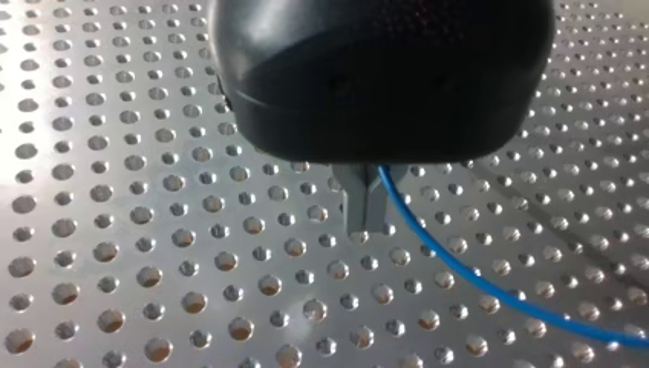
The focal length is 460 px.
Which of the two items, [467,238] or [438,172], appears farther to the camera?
[438,172]

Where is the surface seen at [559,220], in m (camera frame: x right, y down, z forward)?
(0.111, 0.010, 0.226)

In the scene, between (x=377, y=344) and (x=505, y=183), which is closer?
(x=377, y=344)

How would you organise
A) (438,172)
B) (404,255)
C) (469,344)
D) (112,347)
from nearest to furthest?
1. (112,347)
2. (469,344)
3. (404,255)
4. (438,172)

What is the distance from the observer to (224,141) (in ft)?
0.722

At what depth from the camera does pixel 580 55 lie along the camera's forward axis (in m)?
0.313

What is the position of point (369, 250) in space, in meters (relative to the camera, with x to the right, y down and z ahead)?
(0.017, 0.022, 0.198)

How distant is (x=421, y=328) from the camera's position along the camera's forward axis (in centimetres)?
18.1

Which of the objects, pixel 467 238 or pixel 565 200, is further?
pixel 565 200

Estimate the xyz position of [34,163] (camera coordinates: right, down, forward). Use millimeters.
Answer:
(-125, -15, 197)

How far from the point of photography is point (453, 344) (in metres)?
0.179

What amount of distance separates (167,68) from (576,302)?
22.4 centimetres

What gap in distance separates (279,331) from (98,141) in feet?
0.394

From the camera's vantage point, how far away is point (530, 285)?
0.656 ft

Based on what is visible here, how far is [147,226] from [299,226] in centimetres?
6.1

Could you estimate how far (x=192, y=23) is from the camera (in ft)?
0.878

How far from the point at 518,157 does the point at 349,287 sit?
4.89 inches

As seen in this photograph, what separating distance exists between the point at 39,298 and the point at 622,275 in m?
0.240

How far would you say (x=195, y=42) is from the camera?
258 mm

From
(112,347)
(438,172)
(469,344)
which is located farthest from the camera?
(438,172)

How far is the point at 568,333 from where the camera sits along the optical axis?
0.189 metres

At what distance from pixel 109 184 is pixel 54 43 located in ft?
0.327

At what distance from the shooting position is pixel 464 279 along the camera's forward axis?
19.6 cm
